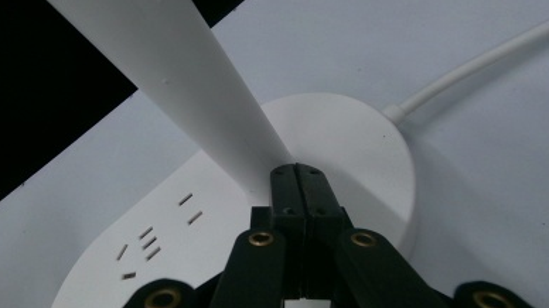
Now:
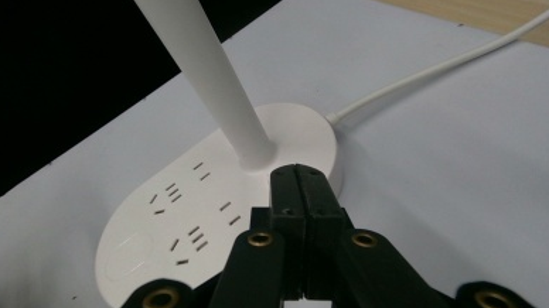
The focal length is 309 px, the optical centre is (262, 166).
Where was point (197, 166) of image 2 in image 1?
[184, 199]
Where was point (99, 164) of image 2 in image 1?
[75, 185]
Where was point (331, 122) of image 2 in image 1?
[392, 118]
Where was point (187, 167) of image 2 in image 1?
[170, 201]
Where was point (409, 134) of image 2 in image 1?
[530, 133]
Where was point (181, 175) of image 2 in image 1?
[162, 215]
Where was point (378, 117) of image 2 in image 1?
[466, 107]
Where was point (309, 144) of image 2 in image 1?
[362, 163]
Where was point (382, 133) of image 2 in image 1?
[478, 132]
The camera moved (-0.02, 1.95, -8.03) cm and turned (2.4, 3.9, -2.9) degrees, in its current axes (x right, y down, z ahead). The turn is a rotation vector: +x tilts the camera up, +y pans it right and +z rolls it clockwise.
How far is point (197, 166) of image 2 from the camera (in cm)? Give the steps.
In image 1: (184, 199)
Lens distortion: small
Without the rotation = (184, 199) rotated by (-2.4, -3.9, 2.9) degrees = (159, 208)
Shift in y = 208 - 166 = 42 px
Pixels from centre = 208 - 166 = 42 px
Depth = (focal length × move down - pixels from centre × move ahead) / shift = (309 × 1.95 - 42 × (-8.03)) / 42 = (602.55 - (-337.26)) / 42 = 939.81 / 42 = 22.4 cm
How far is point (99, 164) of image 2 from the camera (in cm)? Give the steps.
In image 1: (75, 185)
Lens distortion: small
Without the rotation = (75, 185) rotated by (-2.4, -3.9, 2.9) degrees = (43, 189)
Shift in x = 43 - 99 = -56 px
Pixels from centre = 43 - 262 = -219 px
Depth = (focal length × move right - pixels from centre × move ahead) / shift = (309 × (-0.02) - (-219) × (-8.03)) / (-56) = (-6.18 - 1758.57) / (-56) = -1764.75 / (-56) = 31.5 cm
